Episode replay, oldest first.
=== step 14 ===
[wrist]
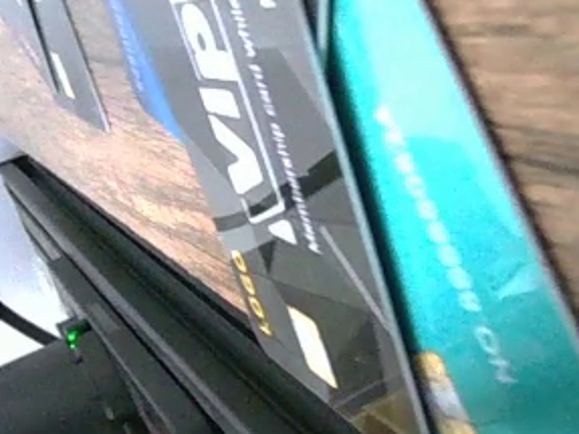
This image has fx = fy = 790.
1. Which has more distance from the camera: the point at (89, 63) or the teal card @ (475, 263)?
It would be the point at (89, 63).
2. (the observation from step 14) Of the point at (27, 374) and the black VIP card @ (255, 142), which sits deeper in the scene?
I think the point at (27, 374).
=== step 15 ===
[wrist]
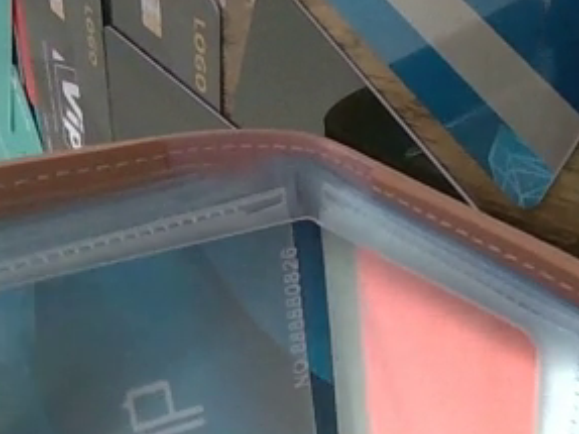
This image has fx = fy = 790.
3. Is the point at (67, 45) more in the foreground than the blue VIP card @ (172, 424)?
no
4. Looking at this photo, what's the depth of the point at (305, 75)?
The depth is 13.4 cm.
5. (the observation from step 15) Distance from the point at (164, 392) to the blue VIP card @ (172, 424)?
That's roughly 0.6 cm.
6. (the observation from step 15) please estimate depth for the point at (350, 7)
11.7 cm or so.
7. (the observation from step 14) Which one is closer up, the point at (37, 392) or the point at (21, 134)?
The point at (37, 392) is closer to the camera.
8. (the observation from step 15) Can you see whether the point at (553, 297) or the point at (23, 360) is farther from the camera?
I think the point at (23, 360).
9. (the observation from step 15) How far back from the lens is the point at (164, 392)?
I'd say 12.9 cm.
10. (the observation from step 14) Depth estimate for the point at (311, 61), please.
The point at (311, 61) sits about 7.6 cm away.
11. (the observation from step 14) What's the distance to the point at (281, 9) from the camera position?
Depth: 7.8 cm.
